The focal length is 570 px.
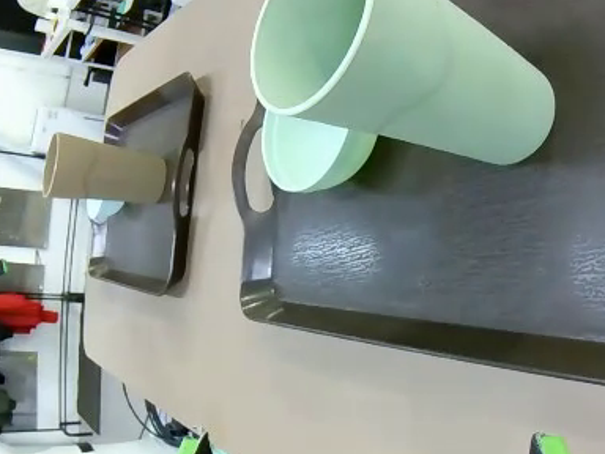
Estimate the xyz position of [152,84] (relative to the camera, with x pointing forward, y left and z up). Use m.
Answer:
(0.894, 0.246, 0.234)

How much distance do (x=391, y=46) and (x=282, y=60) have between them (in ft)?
0.254

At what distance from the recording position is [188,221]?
2.297 feet

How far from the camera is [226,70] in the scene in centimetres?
67.0

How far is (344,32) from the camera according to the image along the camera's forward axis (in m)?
0.295

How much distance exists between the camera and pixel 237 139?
0.624 metres

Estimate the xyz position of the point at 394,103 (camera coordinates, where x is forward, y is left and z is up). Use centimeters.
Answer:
(24.0, -3.9, 5.4)

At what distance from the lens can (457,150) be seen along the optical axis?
304 millimetres

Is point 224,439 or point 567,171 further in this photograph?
point 224,439

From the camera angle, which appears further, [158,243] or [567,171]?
[158,243]

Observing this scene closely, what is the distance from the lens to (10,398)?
369.4cm

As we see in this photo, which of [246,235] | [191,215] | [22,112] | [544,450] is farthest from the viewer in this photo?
[22,112]

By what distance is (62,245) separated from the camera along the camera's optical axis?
4.214 meters

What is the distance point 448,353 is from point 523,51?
0.196 metres

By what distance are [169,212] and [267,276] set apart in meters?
0.253

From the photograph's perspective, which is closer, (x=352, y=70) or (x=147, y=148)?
(x=352, y=70)

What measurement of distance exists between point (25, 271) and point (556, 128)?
14.445 ft

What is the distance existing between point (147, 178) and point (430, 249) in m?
0.457

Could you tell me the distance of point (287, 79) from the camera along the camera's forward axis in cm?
27.9

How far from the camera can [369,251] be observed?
0.429 m

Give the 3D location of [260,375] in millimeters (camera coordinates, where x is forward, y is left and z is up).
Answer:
(536, 42, -142)

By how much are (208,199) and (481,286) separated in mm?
394

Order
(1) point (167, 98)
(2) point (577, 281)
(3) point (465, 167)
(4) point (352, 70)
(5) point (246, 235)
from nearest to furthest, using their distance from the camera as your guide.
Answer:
(4) point (352, 70), (2) point (577, 281), (3) point (465, 167), (5) point (246, 235), (1) point (167, 98)
